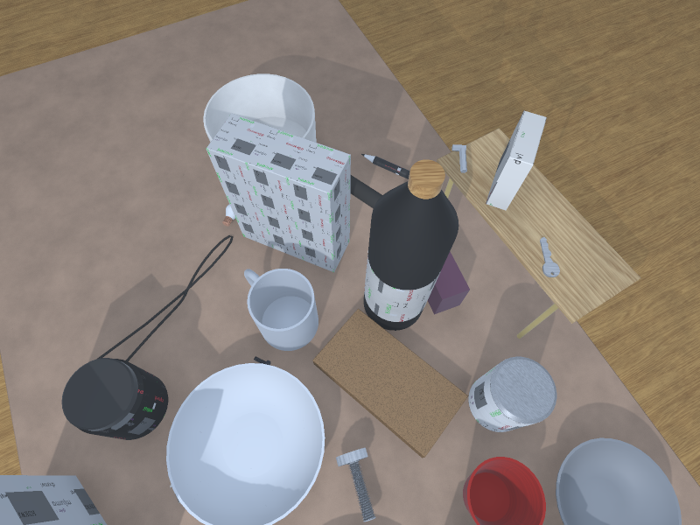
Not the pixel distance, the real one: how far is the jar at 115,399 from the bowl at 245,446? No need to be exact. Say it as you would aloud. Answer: Seventeen centimetres
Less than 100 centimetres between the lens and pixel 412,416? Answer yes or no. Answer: Yes
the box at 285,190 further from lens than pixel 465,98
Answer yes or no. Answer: No
